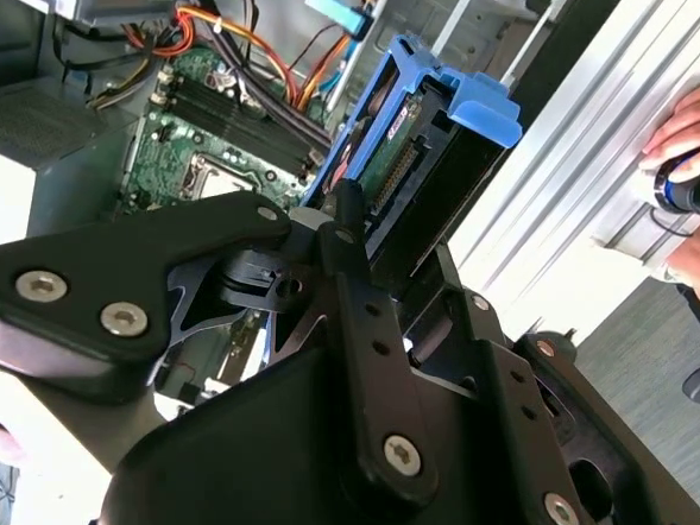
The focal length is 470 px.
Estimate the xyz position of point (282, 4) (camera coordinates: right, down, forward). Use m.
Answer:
(-0.056, -0.215, 0.387)

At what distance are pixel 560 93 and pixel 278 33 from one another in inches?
9.77

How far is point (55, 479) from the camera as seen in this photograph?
6.8 cm

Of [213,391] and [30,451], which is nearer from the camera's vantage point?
[30,451]

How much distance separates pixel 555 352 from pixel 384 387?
0.211ft

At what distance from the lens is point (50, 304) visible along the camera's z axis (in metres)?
0.066

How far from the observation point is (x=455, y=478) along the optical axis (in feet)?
0.244

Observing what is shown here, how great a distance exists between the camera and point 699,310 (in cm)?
85.9

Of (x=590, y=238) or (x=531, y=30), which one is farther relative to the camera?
(x=590, y=238)

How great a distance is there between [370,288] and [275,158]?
357mm

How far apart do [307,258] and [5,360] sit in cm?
6.4

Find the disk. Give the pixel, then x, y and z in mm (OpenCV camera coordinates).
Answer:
(443, 108), at (26, -42, 129)

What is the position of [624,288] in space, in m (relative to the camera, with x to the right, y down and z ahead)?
(0.289, 0.027, 0.494)

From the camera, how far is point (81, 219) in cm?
41.9

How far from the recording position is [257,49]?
40.3 cm

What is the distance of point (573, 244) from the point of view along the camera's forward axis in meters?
0.475

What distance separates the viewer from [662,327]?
4.897 ft

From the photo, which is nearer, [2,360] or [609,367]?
[2,360]
